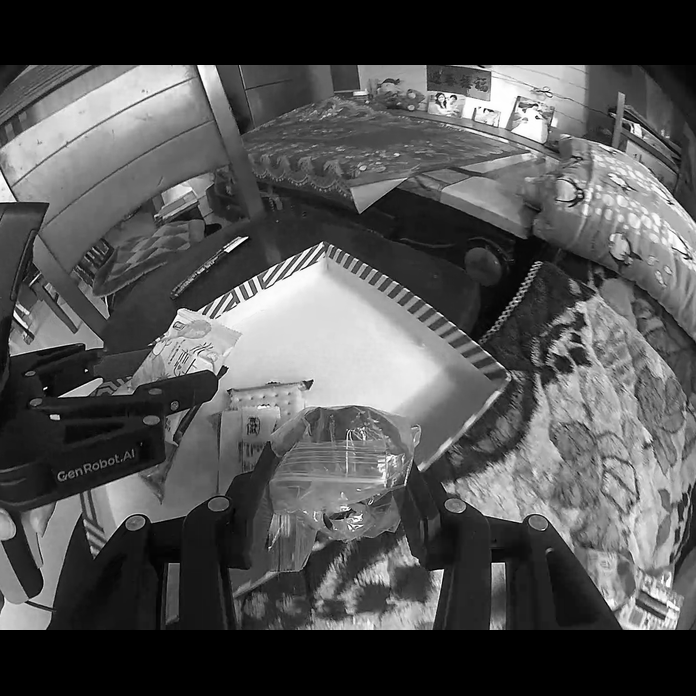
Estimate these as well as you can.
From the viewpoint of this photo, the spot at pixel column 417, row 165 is 49.3 cm away.
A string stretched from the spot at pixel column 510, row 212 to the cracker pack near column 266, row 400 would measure 45.2 cm.
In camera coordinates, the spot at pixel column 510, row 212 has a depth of 37.9 cm.
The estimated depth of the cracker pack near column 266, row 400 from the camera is 19.9 cm.
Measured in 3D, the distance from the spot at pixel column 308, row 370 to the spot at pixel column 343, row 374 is 3.0 cm.
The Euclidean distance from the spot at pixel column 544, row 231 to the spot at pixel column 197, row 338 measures 42.8 cm.
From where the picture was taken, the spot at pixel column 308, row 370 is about 23.4 cm away.
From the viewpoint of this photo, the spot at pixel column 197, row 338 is 16.3 cm away.
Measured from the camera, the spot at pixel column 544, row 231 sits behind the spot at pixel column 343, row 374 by 8.4 cm.
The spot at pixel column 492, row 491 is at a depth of 16.9 cm.
